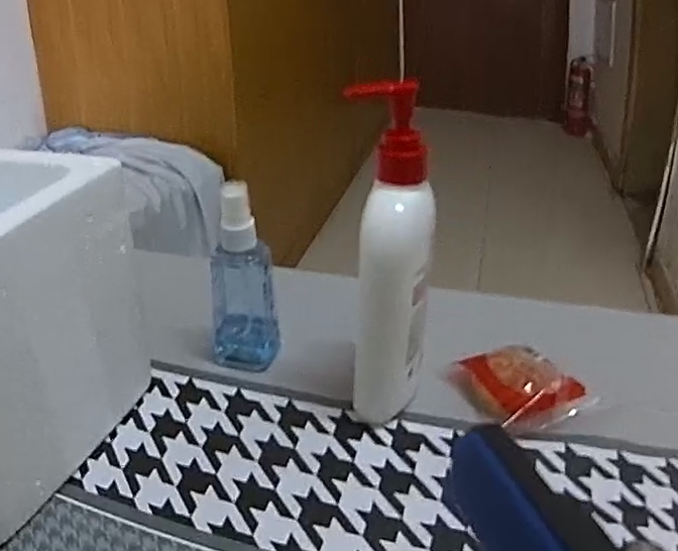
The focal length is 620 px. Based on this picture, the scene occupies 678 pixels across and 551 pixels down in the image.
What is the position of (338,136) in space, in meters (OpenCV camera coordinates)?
(0.007, -0.544, 2.412)

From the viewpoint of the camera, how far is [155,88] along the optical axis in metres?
1.44

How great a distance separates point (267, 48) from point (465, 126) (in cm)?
218.3

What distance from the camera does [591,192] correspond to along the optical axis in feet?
8.87

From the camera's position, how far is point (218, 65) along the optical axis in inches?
54.04

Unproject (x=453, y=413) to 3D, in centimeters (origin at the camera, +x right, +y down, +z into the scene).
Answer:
(7.6, 8.7, 38.8)

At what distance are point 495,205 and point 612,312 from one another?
2.13 metres

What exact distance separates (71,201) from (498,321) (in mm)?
330

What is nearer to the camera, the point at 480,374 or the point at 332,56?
the point at 480,374

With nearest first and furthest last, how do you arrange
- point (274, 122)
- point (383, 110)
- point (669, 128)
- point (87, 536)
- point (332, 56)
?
1. point (87, 536)
2. point (274, 122)
3. point (332, 56)
4. point (669, 128)
5. point (383, 110)

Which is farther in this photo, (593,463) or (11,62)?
(11,62)

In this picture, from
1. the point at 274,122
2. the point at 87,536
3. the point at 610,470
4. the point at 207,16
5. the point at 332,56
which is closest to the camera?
the point at 87,536

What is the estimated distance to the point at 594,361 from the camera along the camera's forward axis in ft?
1.41

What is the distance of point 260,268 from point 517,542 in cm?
32.1

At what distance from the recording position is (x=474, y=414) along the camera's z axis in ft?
1.27

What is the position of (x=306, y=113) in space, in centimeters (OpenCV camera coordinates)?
(-9.6, -52.3, 196.4)

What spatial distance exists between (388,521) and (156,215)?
106.7 centimetres

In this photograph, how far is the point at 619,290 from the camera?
77.47 inches

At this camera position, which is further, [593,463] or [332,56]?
[332,56]

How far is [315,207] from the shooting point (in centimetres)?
221.0

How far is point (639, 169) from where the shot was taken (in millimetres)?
2571

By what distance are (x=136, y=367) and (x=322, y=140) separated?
1.89 m

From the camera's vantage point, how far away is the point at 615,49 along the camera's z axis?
2738mm
